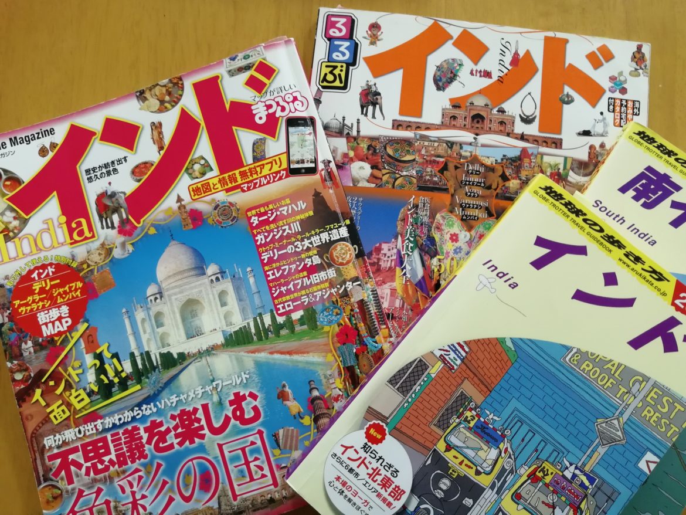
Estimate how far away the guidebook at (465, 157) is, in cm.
32.0
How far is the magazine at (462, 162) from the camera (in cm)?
32.0
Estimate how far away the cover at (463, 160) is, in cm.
32.0
